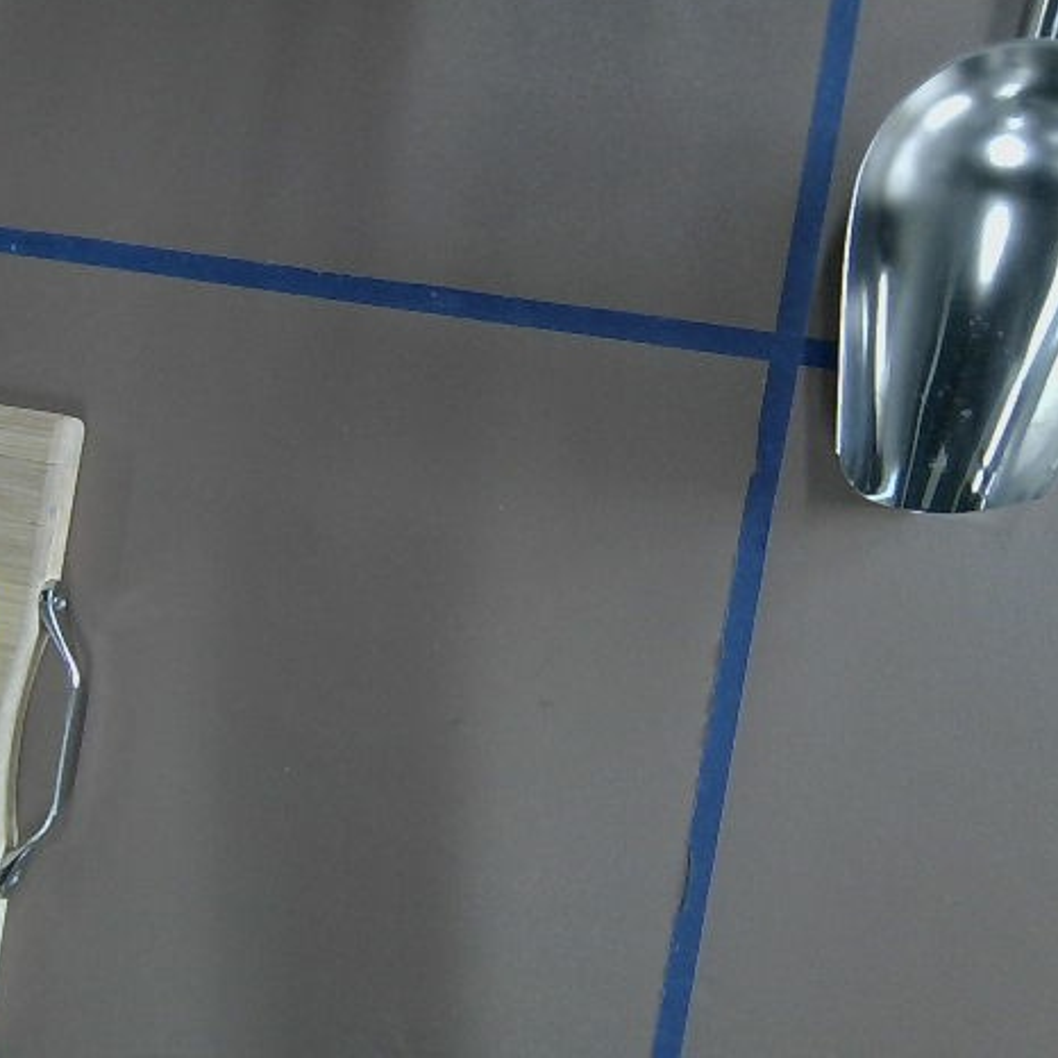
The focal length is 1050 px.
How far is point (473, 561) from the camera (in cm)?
38.3
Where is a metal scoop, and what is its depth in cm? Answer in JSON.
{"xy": [991, 228], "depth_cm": 33.0}
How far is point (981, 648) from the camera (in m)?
0.364
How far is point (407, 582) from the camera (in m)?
0.385
